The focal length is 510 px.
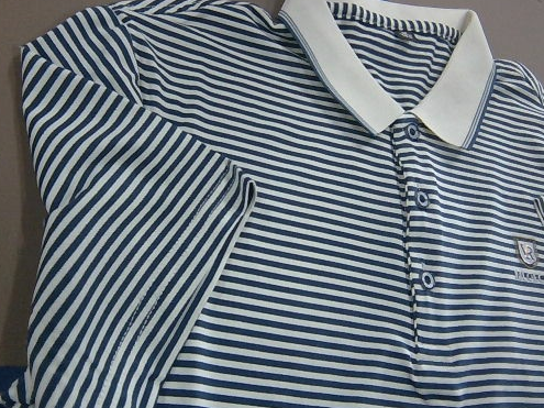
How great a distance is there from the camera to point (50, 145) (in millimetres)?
239

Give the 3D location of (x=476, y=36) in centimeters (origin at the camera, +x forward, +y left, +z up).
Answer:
(39.5, -15.6, 12.8)

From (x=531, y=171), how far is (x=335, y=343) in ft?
0.721

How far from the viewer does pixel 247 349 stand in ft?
0.818

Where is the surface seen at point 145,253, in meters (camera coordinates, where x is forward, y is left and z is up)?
(0.241, 0.060, -0.023)

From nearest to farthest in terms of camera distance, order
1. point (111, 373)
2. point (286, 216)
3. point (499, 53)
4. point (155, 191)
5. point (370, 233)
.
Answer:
point (111, 373)
point (155, 191)
point (286, 216)
point (370, 233)
point (499, 53)

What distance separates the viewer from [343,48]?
0.338 metres

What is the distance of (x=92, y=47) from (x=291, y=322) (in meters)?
0.178

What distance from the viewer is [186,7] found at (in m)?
0.304

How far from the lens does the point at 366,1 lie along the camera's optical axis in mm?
368

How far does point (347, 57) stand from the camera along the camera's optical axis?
0.338 meters

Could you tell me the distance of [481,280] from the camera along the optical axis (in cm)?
32.6

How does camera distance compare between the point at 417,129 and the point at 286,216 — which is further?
the point at 417,129

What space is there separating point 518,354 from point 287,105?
0.677 ft

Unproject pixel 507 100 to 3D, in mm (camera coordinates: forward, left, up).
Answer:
(399, -180, 80)

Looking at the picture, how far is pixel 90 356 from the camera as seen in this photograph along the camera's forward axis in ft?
0.689

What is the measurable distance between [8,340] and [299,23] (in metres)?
0.242

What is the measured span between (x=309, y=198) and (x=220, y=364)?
105 millimetres

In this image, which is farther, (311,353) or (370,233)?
(370,233)

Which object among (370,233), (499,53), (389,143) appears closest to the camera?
(370,233)

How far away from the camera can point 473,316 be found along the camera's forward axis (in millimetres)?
314

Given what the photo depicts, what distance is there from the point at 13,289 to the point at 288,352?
0.433 feet

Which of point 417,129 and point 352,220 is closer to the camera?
point 352,220
